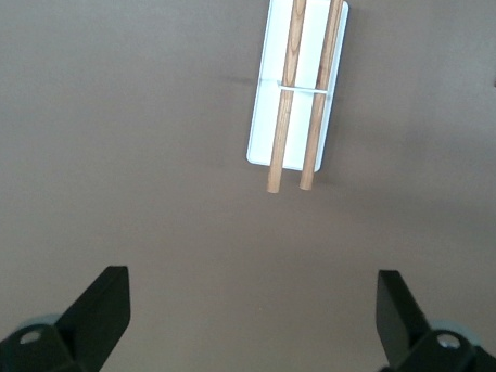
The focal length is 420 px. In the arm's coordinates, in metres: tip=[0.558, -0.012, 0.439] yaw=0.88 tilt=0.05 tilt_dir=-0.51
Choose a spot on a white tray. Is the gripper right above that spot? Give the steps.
White tray: at (261, 125)
Going straight down, the gripper lands at: (270, 138)
Offset right in the image: about -0.013 m
Offset up in the image: about 0.019 m
Image right, in the arm's axes = (cos(yaw), sin(yaw)) = (cos(0.88), sin(0.88)) = (0.637, 0.771)
Image up, in the arm's axes = (-sin(yaw), cos(yaw)) = (-0.771, 0.637)
Move = offset right * image right + offset up * image up = -0.013 * (0.637, 0.771) + 0.019 * (-0.771, 0.637) = (-0.023, 0.002) m
Target = tip + move = (0.558, -0.012) + (-0.023, 0.002) = (0.535, -0.010) m
Distance to move = sqrt((-0.023)^2 + 0.002^2) = 0.023 m
Lined up (within 0.02 m)? 0.023 >= 0.02, so no
